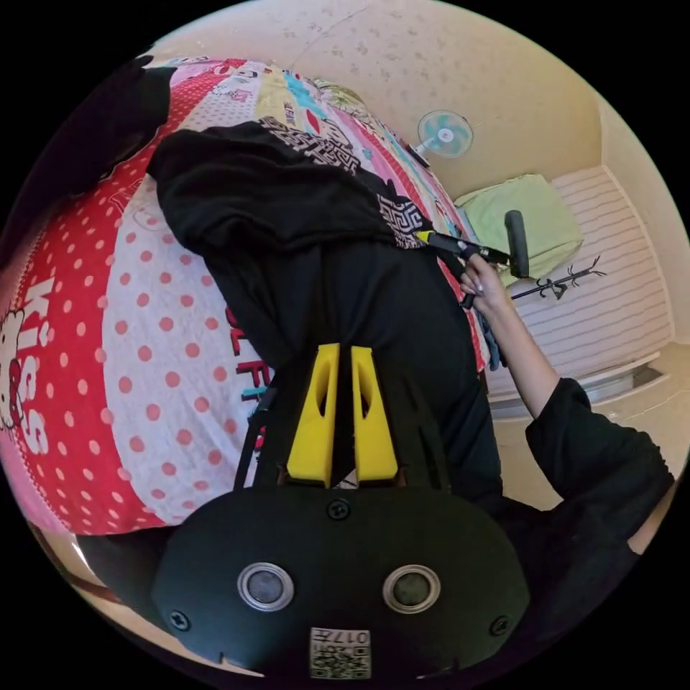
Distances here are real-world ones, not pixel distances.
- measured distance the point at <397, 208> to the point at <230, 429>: 507 mm.
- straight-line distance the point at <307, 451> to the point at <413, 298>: 279 mm.
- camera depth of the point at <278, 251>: 148 mm.
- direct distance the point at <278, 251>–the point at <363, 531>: 177 mm.
